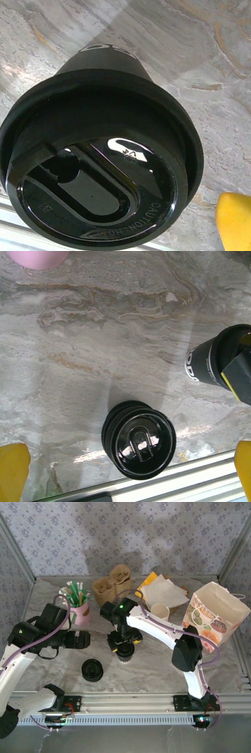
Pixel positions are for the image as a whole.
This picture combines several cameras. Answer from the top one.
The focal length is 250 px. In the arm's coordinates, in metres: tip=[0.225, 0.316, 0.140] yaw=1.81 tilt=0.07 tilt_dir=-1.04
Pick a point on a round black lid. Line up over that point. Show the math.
Round black lid: pixel (98, 170)
Where the gripper would land: (103, 198)
Gap right in the picture: about -0.002 m
Gap up in the picture: about 0.014 m
Picture right, in the arm's axes = (cos(yaw), sin(yaw)) = (cos(1.81), sin(1.81)) = (-0.237, 0.972)
Picture up, in the arm's axes = (-sin(yaw), cos(yaw)) = (-0.972, -0.237)
Move = gap right * picture right + gap up * picture up = -0.002 * (-0.237, 0.972) + 0.014 * (-0.972, -0.237) = (-0.013, -0.005) m
New position = tip + move = (0.225, 0.316) + (-0.013, -0.005) = (0.212, 0.311) m
Distance to move = sqrt((-0.013)^2 + (-0.005)^2) = 0.014 m
Lined up before the move (within 0.02 m)? 0.014 < 0.02, so yes
